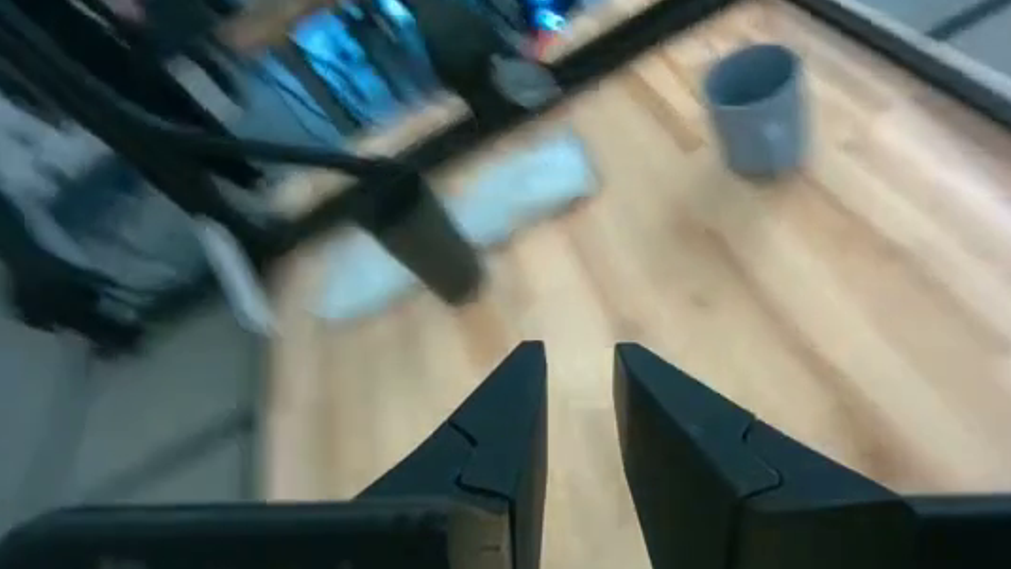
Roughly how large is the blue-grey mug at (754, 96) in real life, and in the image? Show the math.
True span: about 11.4 cm
Endpoints: (750, 47), (763, 177)
Span in the image = sqrt((763 - 750)^2 + (177 - 47)^2) = 131 px
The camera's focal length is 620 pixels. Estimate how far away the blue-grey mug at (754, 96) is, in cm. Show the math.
Distance from the camera = focal length * true span / span in the image = 620 * 11.4 / 131 = 54.0 cm
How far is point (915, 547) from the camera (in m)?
0.039
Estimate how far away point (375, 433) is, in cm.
57.3
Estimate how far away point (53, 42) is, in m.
0.607
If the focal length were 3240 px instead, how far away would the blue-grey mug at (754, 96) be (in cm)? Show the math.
Distance from the camera = focal length * true span / span in the image = 3240 * 11.4 / 131 = 282.0 cm
